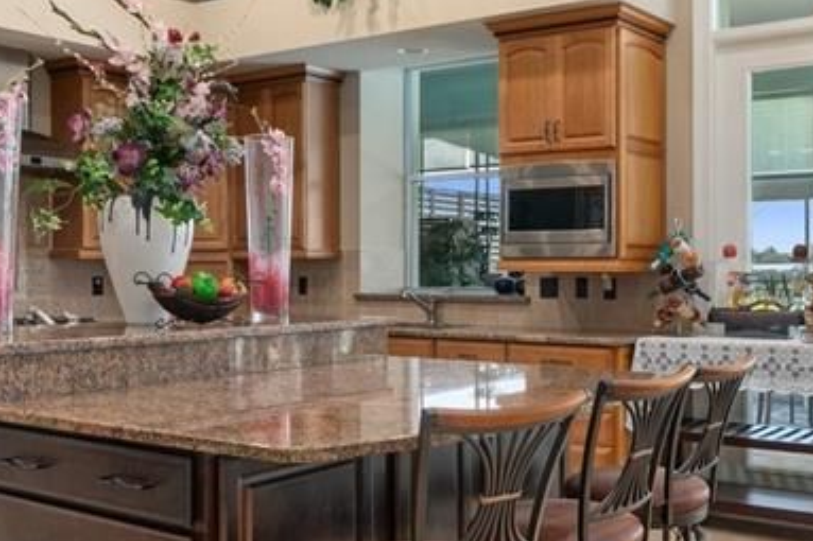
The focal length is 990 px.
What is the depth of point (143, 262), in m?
3.100
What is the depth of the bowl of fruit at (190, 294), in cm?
309.6
